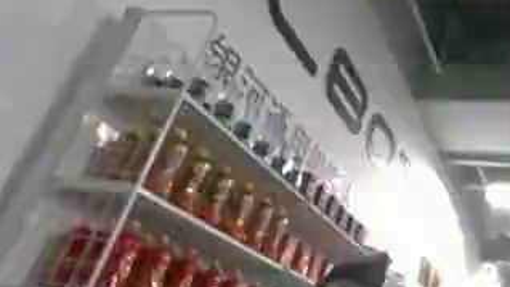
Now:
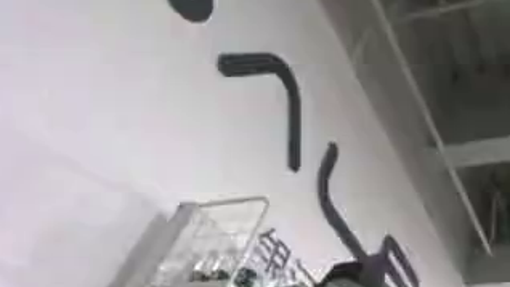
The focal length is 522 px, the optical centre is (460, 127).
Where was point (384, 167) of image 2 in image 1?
out of view
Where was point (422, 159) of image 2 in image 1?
out of view
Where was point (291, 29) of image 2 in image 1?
out of view
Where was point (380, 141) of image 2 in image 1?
out of view
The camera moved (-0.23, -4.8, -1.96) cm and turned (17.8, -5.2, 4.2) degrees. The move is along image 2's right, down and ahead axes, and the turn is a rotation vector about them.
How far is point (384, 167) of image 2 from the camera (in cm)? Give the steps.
Same point in image 1: out of view, so can't triangulate
Depth by eye ≈ 182.3 cm
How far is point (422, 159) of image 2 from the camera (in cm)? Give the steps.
Same point in image 1: out of view, so can't triangulate
Depth by eye ≈ 221.7 cm
